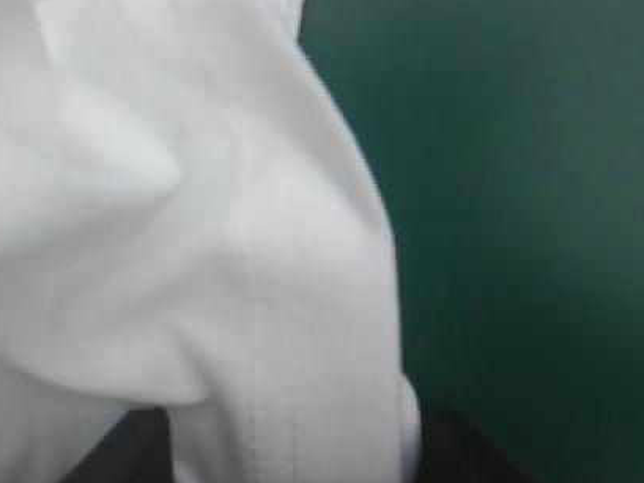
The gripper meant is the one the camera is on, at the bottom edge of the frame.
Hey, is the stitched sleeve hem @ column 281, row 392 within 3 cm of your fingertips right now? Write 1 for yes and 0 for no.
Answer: 1
